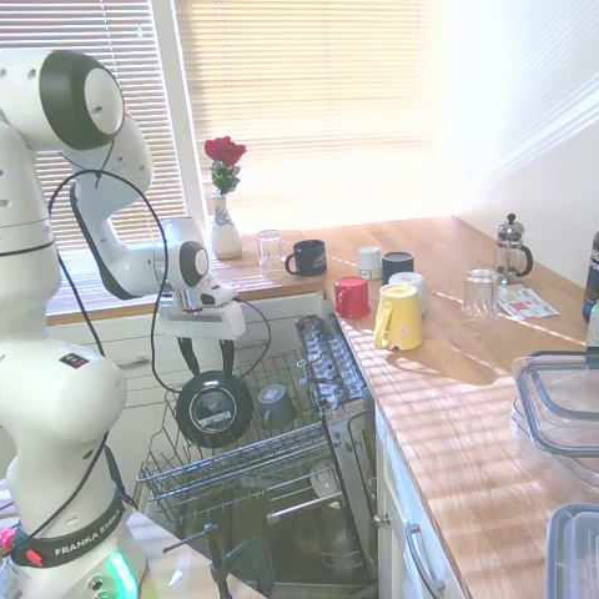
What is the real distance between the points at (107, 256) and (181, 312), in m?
0.227
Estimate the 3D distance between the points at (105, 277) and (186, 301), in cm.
16.3
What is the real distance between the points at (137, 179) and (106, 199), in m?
0.057
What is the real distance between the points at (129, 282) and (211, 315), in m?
0.182
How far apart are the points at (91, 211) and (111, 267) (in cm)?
13.9
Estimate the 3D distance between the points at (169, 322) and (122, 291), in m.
0.181
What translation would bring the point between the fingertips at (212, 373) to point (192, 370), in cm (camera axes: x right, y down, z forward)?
-4.5, -0.8, 0.4
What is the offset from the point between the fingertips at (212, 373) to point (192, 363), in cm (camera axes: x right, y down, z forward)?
-4.4, -2.2, 0.0
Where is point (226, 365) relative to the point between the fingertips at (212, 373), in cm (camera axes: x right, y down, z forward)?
3.9, -2.4, -3.9
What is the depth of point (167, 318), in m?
1.053
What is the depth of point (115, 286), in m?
0.878
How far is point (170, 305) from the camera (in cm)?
103.8
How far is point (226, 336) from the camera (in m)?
1.006
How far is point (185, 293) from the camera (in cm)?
97.8
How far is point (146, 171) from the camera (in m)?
0.719
